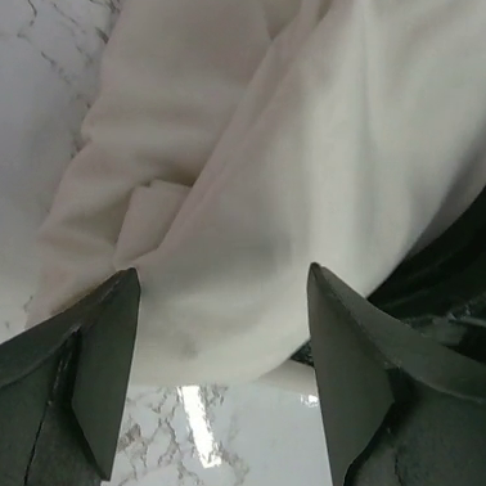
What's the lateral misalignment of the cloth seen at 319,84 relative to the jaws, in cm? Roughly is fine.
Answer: right: 3 cm
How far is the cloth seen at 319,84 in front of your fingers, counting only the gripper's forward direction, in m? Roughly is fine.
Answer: 0.04 m
